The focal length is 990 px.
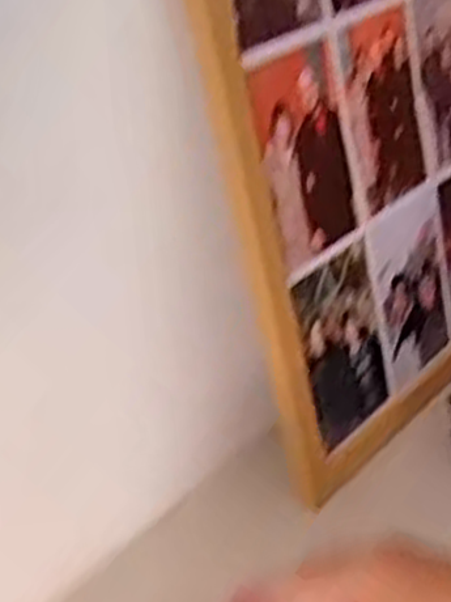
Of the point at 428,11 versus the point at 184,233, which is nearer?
the point at 184,233

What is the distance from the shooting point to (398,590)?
1.390 feet

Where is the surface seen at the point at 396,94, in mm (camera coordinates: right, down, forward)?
(122, -146, 711)

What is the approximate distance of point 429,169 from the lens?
0.754 m

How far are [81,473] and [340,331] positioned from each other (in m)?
0.202

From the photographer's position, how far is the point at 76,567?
22.82 inches

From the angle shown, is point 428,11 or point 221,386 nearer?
point 221,386

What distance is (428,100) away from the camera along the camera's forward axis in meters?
0.746

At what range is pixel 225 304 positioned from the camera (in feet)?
1.982

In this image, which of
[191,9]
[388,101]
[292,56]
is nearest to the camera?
[191,9]

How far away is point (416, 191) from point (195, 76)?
9.41 inches

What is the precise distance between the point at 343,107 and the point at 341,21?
0.180 ft

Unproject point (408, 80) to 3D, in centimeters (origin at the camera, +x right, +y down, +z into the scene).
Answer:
(13.3, -15.9, 72.5)

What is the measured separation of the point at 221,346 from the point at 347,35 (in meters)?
0.225

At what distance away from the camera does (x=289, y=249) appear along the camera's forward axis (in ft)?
2.061

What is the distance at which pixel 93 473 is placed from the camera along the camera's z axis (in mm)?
594

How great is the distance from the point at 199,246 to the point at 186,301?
34 millimetres

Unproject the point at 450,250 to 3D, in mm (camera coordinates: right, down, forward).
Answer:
(178, -40, 786)

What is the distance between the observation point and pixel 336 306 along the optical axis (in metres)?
0.674

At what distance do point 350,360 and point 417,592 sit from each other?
28.2 cm

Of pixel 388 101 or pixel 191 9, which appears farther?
pixel 388 101

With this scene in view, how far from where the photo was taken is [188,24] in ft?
1.830

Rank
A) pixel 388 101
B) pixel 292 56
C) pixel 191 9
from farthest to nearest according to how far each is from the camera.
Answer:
pixel 388 101 > pixel 292 56 > pixel 191 9
